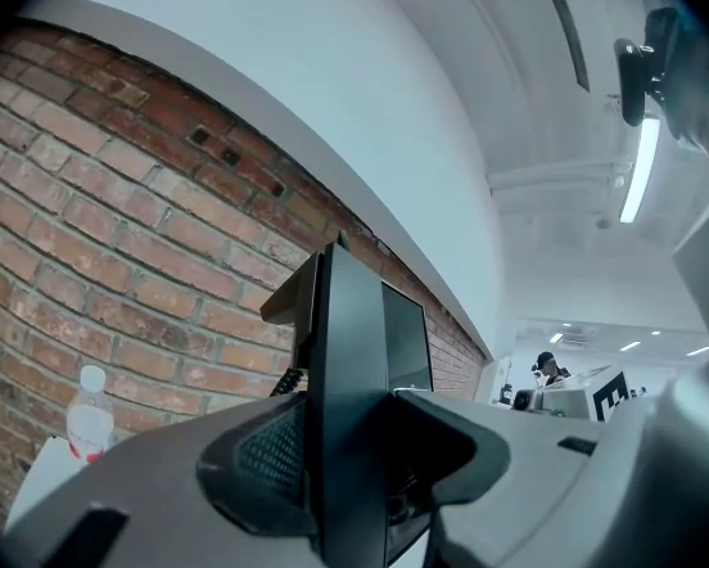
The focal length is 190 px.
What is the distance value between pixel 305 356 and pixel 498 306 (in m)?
2.459

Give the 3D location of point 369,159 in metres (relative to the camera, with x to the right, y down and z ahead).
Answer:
(0.032, -0.271, 0.388)

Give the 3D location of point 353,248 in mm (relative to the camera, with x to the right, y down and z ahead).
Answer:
(-2, -101, 551)

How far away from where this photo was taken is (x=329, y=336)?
0.097 m

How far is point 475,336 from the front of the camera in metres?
1.290

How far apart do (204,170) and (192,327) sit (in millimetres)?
292

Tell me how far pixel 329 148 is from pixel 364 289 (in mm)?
328

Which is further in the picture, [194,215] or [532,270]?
[532,270]

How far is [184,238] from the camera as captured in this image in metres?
0.272

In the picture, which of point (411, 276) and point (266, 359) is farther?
point (411, 276)

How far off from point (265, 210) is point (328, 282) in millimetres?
354

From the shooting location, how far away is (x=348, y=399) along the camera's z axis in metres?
0.093

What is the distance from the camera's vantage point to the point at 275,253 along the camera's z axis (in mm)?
395

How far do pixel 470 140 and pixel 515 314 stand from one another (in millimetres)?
2340

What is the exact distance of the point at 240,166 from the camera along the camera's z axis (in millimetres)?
333

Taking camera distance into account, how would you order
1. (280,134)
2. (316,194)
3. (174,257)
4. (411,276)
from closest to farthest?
(174,257) → (280,134) → (316,194) → (411,276)

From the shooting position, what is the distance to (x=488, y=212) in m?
1.433

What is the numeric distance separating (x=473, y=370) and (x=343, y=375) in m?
2.318

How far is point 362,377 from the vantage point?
10.1cm

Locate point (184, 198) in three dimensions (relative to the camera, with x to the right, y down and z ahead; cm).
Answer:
(-30.0, -15.8, 26.6)

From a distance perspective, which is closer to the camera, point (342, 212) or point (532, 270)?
point (342, 212)

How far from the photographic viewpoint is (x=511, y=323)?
233.3cm

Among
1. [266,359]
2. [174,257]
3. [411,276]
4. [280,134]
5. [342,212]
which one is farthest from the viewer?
[411,276]
